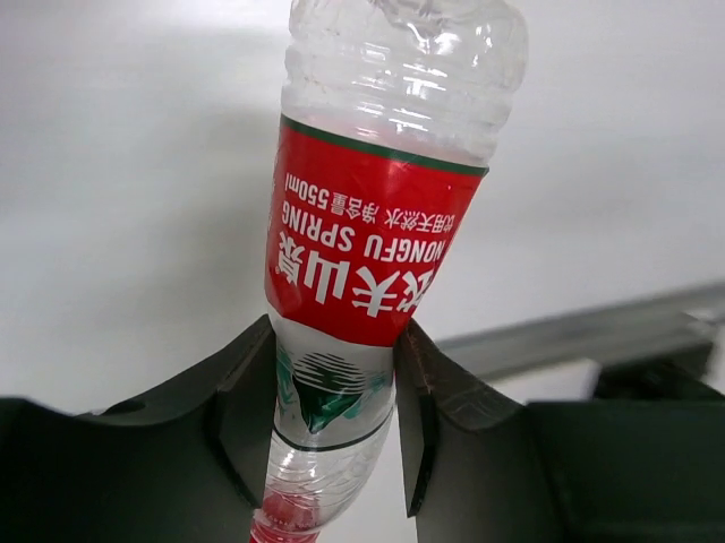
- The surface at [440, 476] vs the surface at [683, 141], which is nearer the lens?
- The surface at [440, 476]
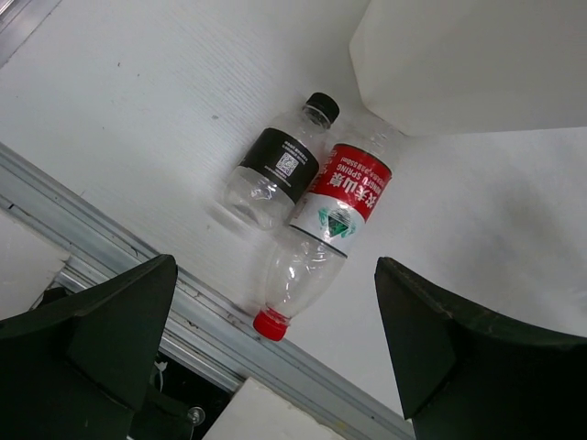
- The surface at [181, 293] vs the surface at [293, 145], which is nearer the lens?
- The surface at [293, 145]
